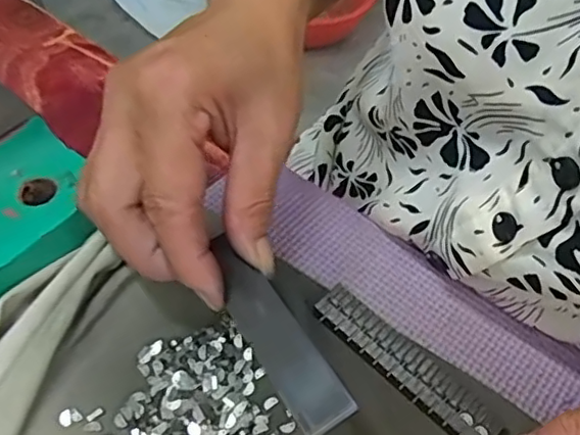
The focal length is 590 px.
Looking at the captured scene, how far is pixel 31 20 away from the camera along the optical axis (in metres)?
0.421

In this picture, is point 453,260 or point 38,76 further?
point 38,76

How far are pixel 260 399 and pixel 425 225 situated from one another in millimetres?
108

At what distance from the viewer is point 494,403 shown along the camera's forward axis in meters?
0.254

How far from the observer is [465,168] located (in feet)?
0.837

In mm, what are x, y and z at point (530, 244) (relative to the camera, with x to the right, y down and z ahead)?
(95, 11, 222)

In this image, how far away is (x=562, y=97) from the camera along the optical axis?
0.190 m

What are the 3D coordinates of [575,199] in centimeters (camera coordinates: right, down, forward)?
(10.2, -0.6, 19.7)

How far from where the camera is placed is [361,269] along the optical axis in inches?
12.02

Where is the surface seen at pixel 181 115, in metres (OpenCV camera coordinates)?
(-0.036, -0.035, 0.206)

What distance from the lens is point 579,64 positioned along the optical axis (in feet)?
0.592

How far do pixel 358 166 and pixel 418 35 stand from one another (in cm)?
12.2

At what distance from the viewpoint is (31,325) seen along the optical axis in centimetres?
26.0

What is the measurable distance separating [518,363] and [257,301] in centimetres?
14.0

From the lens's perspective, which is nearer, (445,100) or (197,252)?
(197,252)

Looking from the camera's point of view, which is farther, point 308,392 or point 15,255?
point 15,255

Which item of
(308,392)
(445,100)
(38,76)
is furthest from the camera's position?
(38,76)

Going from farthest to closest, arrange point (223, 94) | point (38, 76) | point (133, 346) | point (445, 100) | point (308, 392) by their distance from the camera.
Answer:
point (38, 76) → point (133, 346) → point (445, 100) → point (223, 94) → point (308, 392)

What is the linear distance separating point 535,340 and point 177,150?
7.72 inches

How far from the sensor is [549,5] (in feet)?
0.610

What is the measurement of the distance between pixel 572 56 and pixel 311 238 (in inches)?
6.76

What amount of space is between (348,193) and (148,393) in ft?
0.523

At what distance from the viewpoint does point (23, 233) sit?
25.5 centimetres
